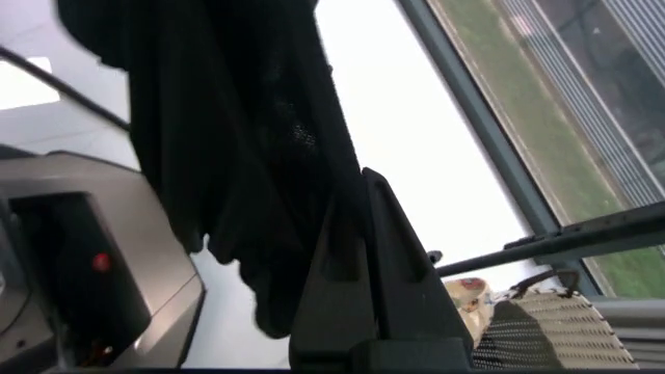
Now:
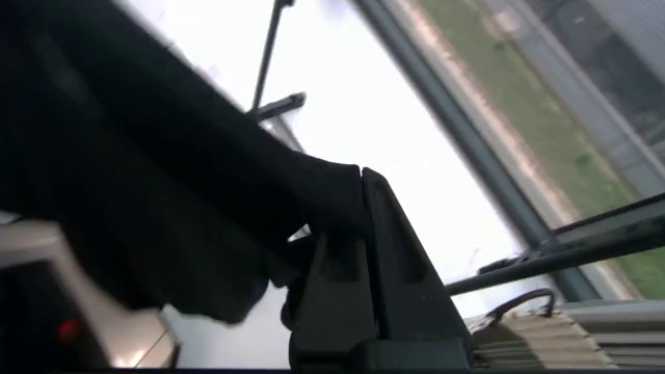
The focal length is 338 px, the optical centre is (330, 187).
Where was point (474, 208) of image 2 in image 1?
[488, 197]
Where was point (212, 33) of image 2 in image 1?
hidden
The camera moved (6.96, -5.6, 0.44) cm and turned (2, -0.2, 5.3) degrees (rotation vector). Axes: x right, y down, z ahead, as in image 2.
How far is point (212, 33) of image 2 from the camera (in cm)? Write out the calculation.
Same point in image 1: hidden, so can't triangulate
Estimated depth ≈ 121.9 cm
